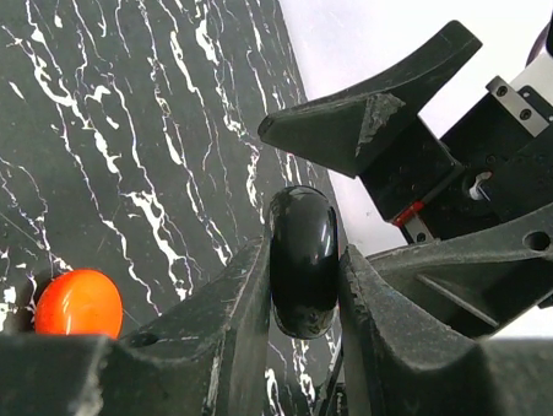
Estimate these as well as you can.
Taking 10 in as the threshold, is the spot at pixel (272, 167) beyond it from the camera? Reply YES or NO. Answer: YES.
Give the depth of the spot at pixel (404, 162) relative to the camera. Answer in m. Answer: Maybe 0.260 m.
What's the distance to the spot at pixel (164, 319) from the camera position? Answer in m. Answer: It's roughly 0.088 m from the lens.
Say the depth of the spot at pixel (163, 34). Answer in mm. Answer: 393 mm from the camera.
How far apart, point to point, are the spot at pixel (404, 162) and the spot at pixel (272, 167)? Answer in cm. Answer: Estimated: 29.9 cm.
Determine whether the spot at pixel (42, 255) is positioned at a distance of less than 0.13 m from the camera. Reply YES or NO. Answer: NO.
